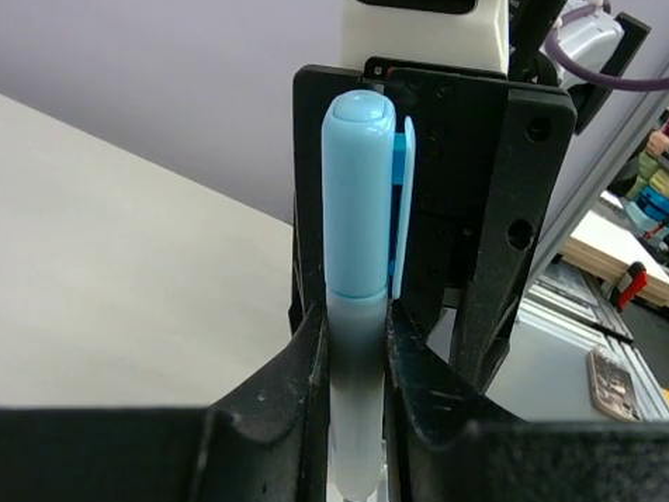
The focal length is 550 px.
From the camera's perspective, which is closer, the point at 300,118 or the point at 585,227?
the point at 300,118

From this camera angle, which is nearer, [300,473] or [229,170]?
[300,473]

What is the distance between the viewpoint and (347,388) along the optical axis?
134 mm

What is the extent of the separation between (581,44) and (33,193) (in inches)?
22.23

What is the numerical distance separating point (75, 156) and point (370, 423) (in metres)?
0.683

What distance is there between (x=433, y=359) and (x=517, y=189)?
0.288 feet

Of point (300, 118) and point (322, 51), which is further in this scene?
point (322, 51)

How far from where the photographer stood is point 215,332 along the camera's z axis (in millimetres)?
563

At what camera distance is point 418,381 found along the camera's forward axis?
0.090 m

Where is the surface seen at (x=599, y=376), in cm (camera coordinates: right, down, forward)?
(40.2, 19.0, 81.5)

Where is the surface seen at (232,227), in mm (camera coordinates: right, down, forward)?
(-134, -32, 737)

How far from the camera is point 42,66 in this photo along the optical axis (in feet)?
2.612

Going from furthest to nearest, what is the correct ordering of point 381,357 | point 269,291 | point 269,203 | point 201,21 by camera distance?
point 269,203 > point 201,21 > point 269,291 > point 381,357

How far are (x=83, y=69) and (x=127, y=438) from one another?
34.43 inches

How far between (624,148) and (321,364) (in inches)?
31.32

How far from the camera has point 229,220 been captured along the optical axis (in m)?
0.747

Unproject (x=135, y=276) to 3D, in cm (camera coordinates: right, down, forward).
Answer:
(-20.5, 2.6, 57.9)

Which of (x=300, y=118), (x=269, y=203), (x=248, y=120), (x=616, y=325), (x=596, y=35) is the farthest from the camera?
(x=616, y=325)

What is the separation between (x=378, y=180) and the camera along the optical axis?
0.099 meters

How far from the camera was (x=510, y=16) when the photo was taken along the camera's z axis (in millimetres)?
223

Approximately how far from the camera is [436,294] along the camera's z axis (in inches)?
8.47

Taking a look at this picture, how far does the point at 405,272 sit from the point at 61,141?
2.143 feet

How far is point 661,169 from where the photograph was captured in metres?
4.300
